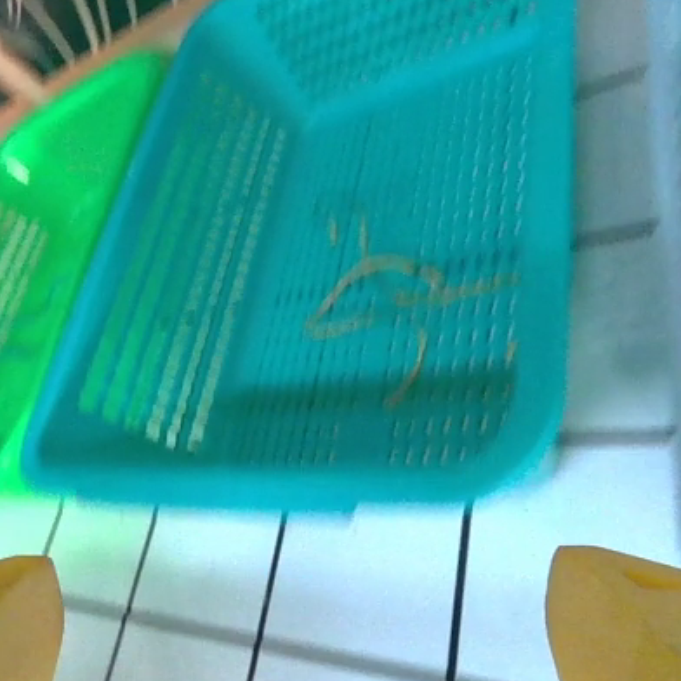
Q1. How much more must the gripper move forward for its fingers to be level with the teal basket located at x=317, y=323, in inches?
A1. Approx. 11.7 inches

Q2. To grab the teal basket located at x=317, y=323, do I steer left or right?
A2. Right

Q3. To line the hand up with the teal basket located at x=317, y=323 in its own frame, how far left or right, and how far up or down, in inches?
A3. Right 0.6 inches, down 4.0 inches

